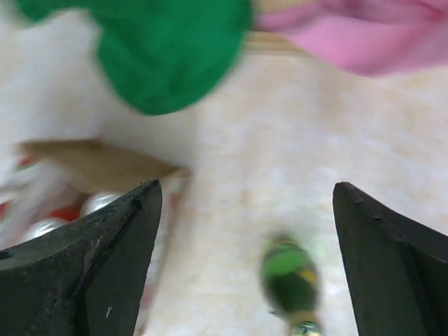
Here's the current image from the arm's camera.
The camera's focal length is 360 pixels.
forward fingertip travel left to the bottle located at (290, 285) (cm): 4
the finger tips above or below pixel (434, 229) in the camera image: above
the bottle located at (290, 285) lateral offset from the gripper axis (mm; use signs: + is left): -36
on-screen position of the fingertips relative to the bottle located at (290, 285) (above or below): above
